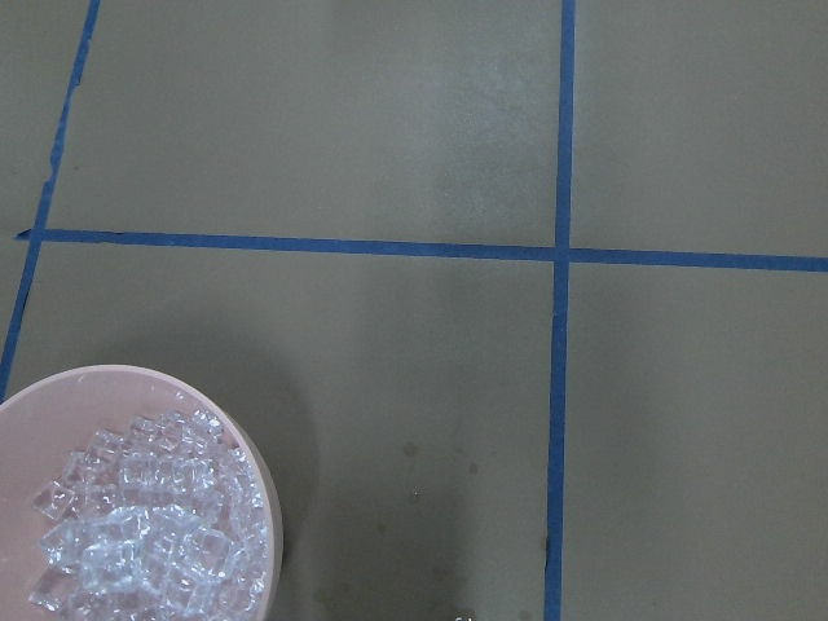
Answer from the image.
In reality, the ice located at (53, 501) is 2.1 centimeters wide.
